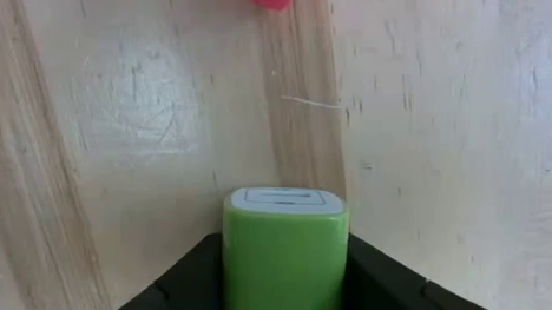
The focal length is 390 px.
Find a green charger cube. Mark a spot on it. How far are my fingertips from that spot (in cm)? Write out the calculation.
Where the fingertips would meet: pixel (288, 257), depth ≈ 10.9 cm
Green charger cube: pixel (283, 222), depth ≈ 8.8 cm
Ahead = object depth − fingertip depth = 8.8 − 10.9 = -2.1 cm
Right of the fingertips ≈ -0.3 cm
Down from the fingertips ≈ -1.2 cm
Straight-line distance = √(ahead² + right² + down²) = √((-2.1)² + (-0.3)² + (-1.2)²) = 2.4 cm
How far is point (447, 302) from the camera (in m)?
0.066
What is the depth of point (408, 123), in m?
0.120
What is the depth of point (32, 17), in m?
0.108
